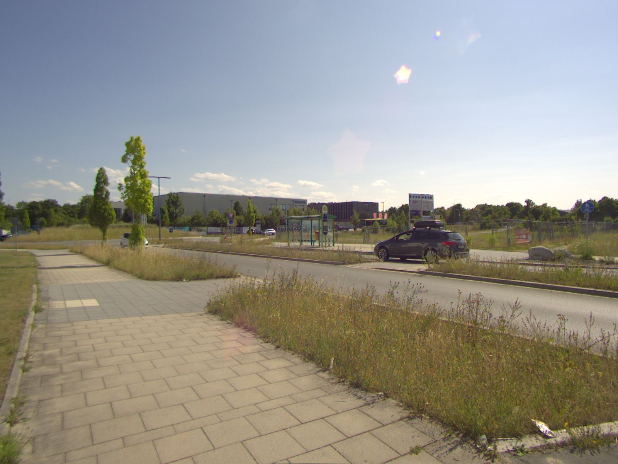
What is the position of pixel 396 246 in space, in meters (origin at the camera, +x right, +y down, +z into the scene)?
(4.06, 0.64, 17.71)

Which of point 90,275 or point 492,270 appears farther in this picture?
point 90,275

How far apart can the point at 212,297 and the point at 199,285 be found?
9.23ft

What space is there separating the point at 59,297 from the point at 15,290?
4.43 ft

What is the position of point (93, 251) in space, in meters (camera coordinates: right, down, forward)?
(-12.61, 1.11, 22.30)

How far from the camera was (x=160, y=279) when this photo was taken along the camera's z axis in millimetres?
11798

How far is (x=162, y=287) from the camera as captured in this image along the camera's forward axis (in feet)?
33.2

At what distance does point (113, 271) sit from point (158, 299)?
6801 mm

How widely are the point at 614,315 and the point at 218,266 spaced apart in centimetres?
1066

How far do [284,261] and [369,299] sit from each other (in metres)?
10.5

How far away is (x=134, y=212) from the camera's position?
739 inches

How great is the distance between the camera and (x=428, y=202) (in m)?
23.0

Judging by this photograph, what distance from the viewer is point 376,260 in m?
16.1

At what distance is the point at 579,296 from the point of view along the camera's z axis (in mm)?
7976

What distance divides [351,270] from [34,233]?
50.6 meters

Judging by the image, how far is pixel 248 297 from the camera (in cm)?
746

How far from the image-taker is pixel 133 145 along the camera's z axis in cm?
1889

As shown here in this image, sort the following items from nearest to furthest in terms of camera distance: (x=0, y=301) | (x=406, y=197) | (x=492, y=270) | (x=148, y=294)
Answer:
(x=0, y=301)
(x=148, y=294)
(x=492, y=270)
(x=406, y=197)

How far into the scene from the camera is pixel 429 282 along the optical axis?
10.4m

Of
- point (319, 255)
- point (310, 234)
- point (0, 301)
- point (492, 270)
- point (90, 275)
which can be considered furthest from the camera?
point (310, 234)

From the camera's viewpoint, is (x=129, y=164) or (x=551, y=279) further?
(x=129, y=164)

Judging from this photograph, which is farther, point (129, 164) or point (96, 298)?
point (129, 164)

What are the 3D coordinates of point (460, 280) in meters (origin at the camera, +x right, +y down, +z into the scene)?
(4.23, 1.29, 10.59)
